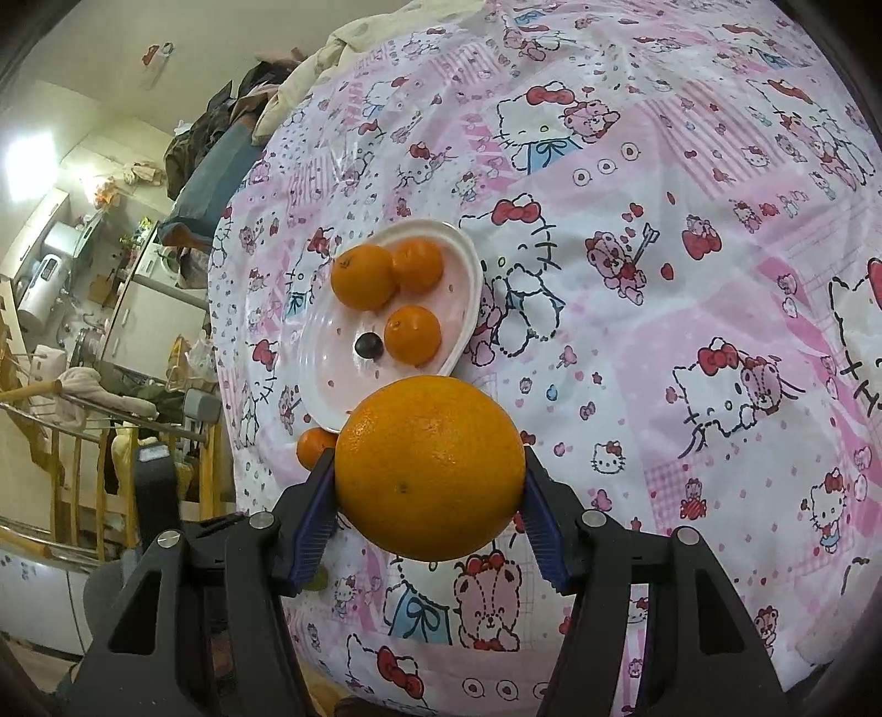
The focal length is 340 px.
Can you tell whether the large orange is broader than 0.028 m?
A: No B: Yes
B

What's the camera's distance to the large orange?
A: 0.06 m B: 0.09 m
B

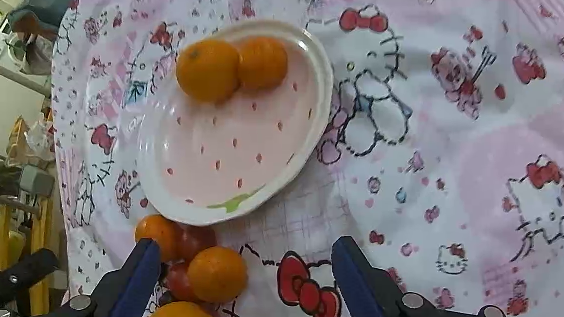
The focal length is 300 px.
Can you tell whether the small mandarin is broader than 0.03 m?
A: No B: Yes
B

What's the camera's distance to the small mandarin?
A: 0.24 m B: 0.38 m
A

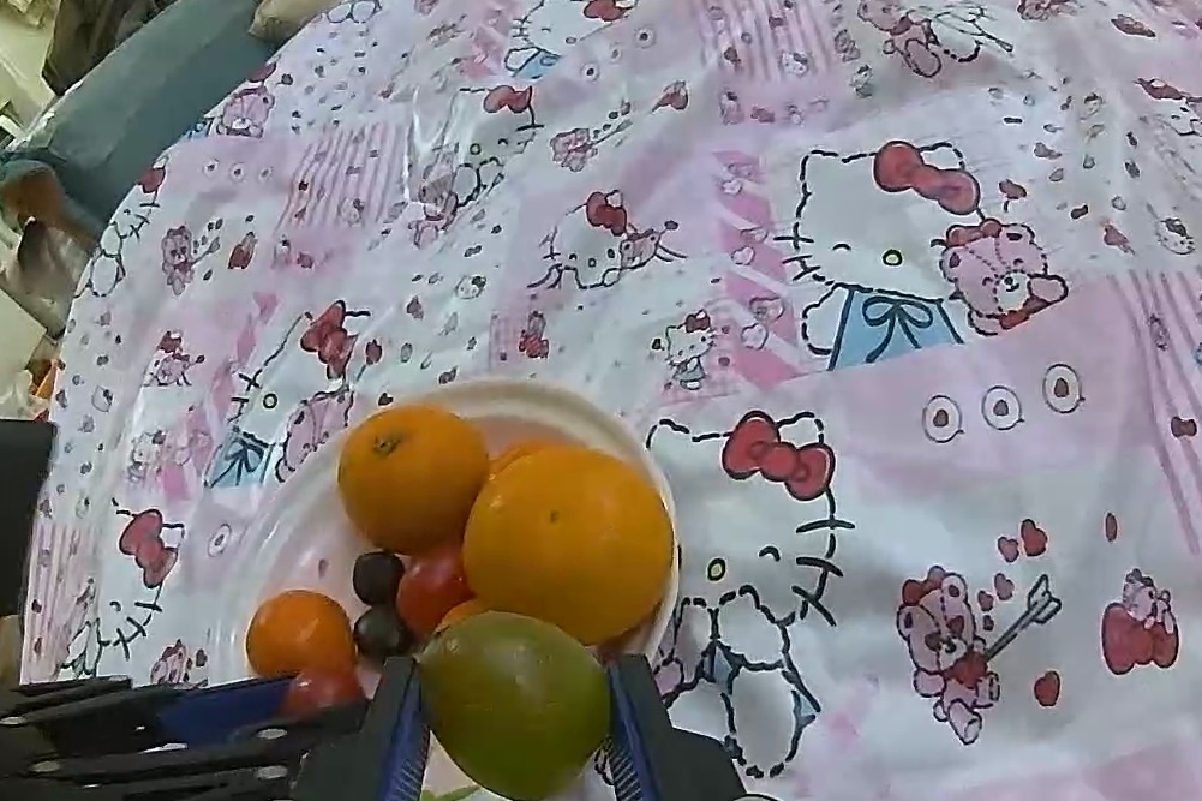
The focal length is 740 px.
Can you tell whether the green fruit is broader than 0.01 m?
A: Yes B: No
A

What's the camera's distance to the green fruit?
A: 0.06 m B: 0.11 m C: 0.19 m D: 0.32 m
B

